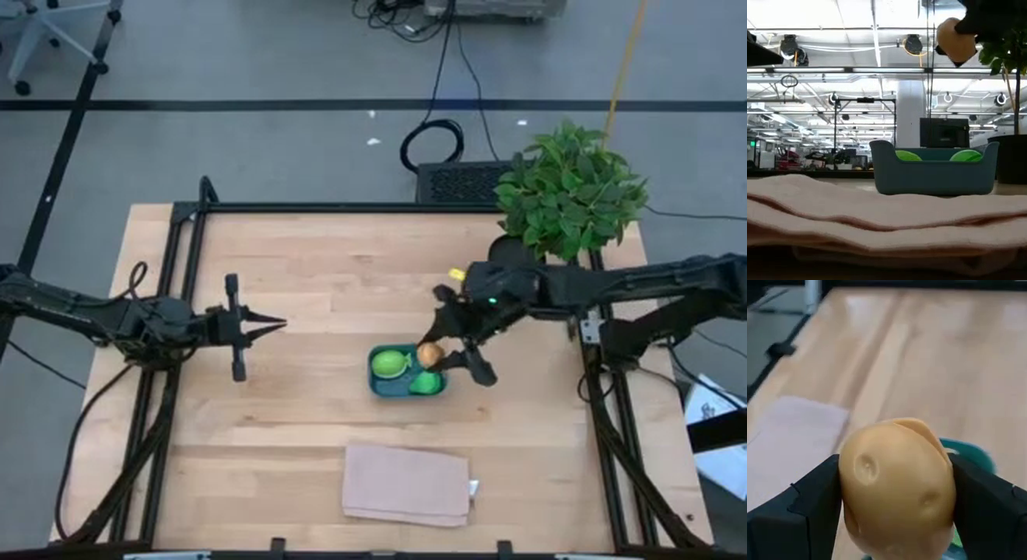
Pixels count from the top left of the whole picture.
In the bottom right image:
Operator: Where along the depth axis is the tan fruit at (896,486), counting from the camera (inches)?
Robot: Maybe 3.0 inches.
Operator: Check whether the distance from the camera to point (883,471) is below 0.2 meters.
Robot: Yes
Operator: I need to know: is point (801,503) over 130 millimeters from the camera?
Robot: No
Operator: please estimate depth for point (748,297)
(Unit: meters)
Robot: 2.351 meters from the camera.
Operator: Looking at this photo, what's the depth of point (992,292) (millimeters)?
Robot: 509 millimeters.
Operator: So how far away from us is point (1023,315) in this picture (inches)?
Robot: It's about 17.9 inches away.
